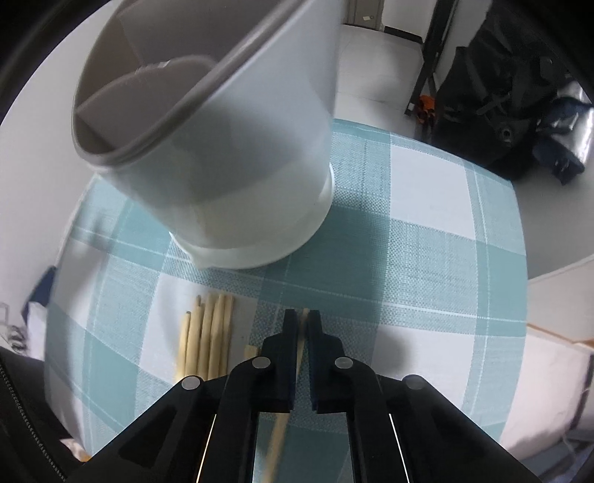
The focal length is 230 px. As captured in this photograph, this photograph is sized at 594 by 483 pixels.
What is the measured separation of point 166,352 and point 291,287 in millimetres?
93

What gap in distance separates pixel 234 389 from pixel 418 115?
99.9 cm

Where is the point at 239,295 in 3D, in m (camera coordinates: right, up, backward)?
(-0.038, -0.022, -0.131)

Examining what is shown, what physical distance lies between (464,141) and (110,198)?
0.445 m

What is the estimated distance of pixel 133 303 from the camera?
128mm

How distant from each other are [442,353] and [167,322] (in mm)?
178

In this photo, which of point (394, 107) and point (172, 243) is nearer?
point (172, 243)

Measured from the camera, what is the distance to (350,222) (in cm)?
14.5

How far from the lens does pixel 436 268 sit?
13.4 centimetres

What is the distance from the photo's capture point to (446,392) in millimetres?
109

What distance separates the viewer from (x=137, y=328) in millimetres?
123

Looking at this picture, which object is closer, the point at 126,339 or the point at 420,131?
the point at 126,339

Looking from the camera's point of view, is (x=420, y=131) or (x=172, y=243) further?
(x=420, y=131)

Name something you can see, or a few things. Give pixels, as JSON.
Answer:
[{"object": "white holder", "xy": [237, 178]}]

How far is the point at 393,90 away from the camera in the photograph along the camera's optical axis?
2.688 feet

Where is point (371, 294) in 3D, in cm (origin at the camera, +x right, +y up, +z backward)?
(4.1, -2.2, -13.1)

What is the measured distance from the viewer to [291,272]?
0.135 m

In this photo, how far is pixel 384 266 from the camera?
0.136 meters
